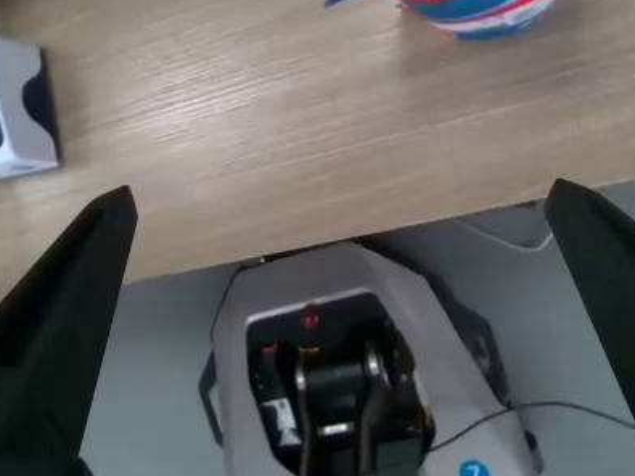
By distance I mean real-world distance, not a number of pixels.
Prompt: Judging from the image, how far is pixel [573, 229] from pixel [587, 71]? Answer in a sentence.
Response: The distance separating pixel [573, 229] and pixel [587, 71] is roughly 11.3 in.

Prompt: depth of pixel [587, 71]
Answer in a sentence.
Response: The estimated depth of pixel [587, 71] from the camera is 13.6 in.

Prompt: If I'm looking through this camera, how far away is pixel [148, 299]? Answer in a sentence.
Response: The z-distance from the camera to pixel [148, 299] is 50.8 in.

Prompt: What's the camera's distance to pixel [573, 229]? Answer in a sentence.
Response: From the lens, pixel [573, 229] is about 4.4 in away.

Prompt: Say which is nearer to the lens: pixel [293, 74] or pixel [82, 196]. Answer in a sentence.
Response: Looking at pixel [293, 74] and pixel [82, 196], the camera sits closer to pixel [293, 74].

